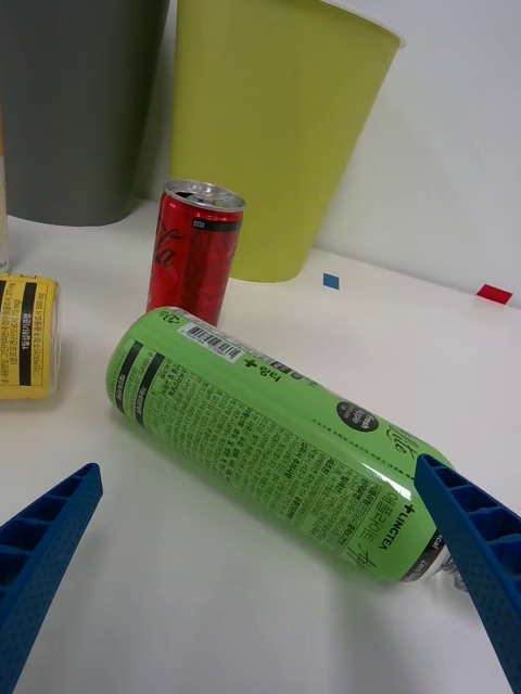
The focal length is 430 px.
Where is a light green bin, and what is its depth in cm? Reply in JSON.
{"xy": [270, 130], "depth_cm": 34.5}
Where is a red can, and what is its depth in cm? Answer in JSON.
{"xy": [195, 260], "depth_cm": 26.5}
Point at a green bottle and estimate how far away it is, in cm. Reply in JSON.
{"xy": [270, 434], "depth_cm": 17.9}
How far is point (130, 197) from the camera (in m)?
0.481
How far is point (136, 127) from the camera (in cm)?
41.9
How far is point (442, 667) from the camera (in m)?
0.169
